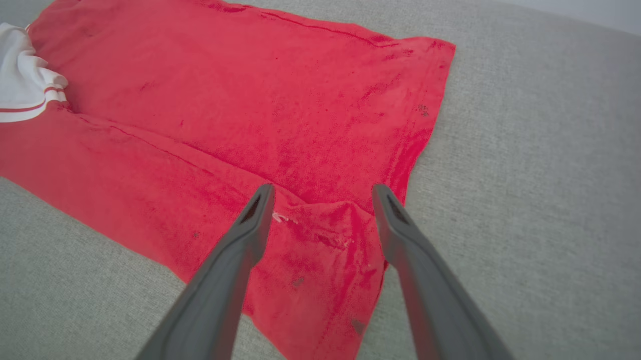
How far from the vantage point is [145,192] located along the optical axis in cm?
17.0

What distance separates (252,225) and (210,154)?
4.66 inches

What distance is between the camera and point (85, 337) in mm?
150

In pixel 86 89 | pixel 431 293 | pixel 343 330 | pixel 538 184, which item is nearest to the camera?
pixel 431 293

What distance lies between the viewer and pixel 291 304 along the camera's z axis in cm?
13.7

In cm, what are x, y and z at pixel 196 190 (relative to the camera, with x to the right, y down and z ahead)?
(-8.4, 1.0, 16.7)

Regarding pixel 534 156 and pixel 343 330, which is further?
pixel 534 156

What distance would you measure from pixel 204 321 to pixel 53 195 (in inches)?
8.66

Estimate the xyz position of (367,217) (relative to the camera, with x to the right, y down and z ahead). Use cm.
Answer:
(3.0, 2.6, 15.3)

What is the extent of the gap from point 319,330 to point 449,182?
123 millimetres

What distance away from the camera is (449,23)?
0.23 meters

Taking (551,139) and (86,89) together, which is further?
(86,89)

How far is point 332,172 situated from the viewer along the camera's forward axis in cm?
16.7

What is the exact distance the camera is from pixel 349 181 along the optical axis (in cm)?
16.3

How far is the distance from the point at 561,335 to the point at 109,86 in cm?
38.3

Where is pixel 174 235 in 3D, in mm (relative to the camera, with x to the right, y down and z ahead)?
(-95, 40, 158)

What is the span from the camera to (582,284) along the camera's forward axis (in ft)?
0.44

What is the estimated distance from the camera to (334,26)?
0.23m

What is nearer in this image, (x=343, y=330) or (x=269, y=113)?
(x=343, y=330)

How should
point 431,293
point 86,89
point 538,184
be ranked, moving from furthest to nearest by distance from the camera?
point 86,89
point 538,184
point 431,293

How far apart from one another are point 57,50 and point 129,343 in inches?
12.31

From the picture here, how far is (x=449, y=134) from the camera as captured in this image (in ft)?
0.58

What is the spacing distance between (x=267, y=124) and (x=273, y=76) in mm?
49
